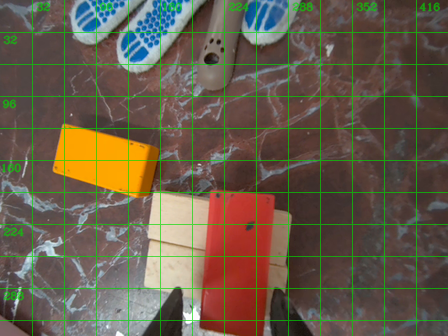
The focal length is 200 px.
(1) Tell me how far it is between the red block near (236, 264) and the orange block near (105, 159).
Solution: Approx. 92 mm.
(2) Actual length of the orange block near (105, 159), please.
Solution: Approx. 60 mm.
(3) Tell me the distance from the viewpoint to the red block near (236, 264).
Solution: Approx. 91 mm.
